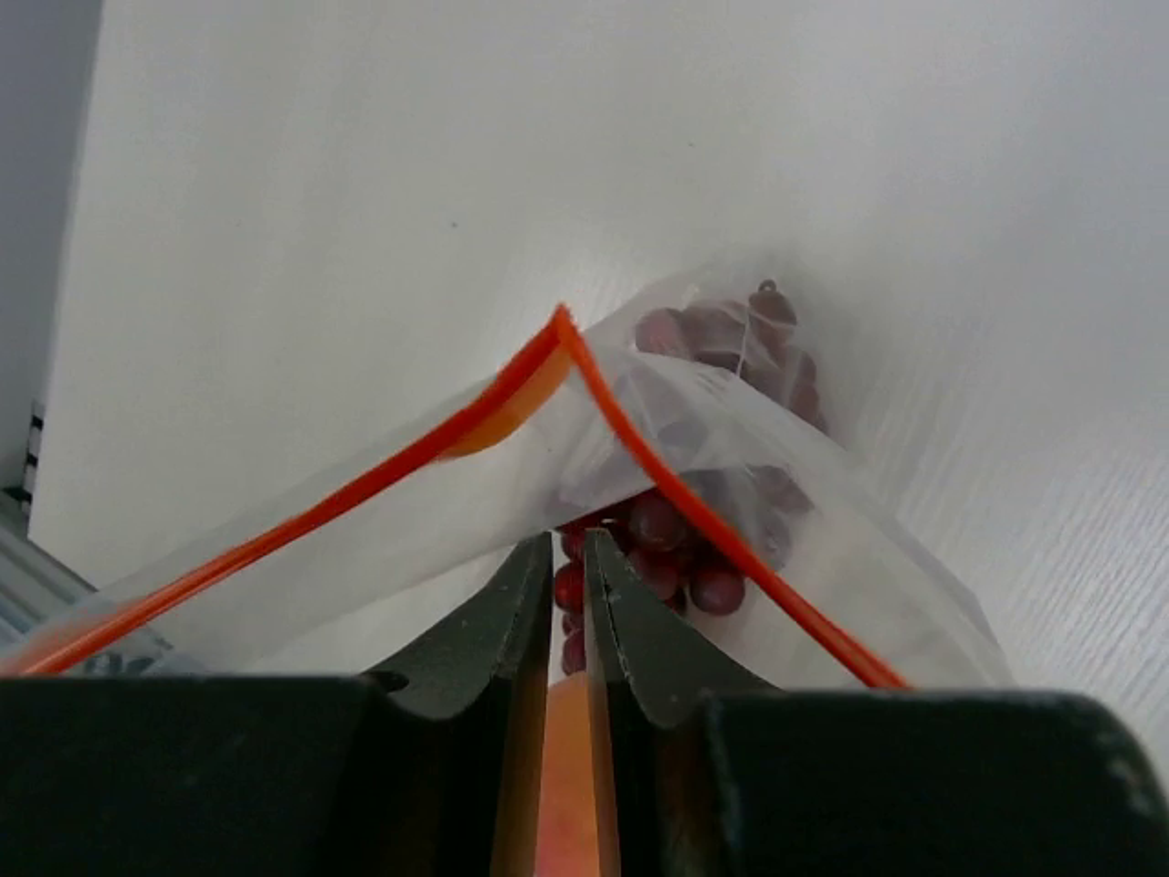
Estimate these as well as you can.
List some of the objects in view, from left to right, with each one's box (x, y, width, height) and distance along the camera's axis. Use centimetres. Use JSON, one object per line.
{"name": "red grape", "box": [634, 309, 56, 51], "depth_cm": 27.4}
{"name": "red grape", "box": [681, 301, 66, 52], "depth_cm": 27.1}
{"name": "red grape", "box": [694, 351, 49, 24], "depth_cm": 27.3}
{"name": "red grape", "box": [742, 364, 49, 43], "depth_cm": 27.1}
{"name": "red grape", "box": [749, 280, 49, 45], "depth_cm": 26.4}
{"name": "red grape", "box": [749, 466, 64, 47], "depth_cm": 27.8}
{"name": "red grape", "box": [769, 345, 49, 41], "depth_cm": 26.7}
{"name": "red grape", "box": [787, 382, 33, 44], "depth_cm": 26.9}

